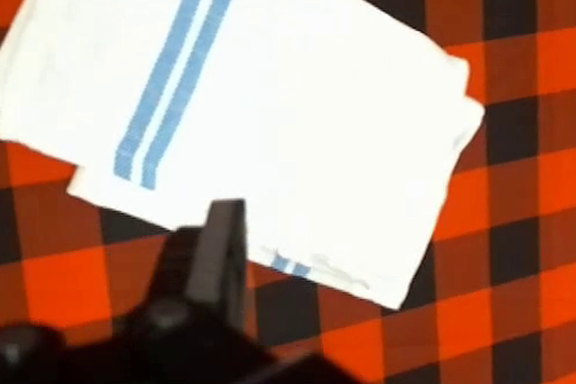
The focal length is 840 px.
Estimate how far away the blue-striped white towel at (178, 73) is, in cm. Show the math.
True span: about 26.4 cm
Edge pixels: (22, 1), (446, 197)
Apparent span = sqrt((446 - 22)^2 + (197 - 1)^2) = 467 px
Distance = focal length * true span / apparent span = 840 * 26.4 / 467 = 47.5 cm
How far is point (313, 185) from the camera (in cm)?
47.7
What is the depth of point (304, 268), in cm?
48.5
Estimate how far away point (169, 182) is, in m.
0.444
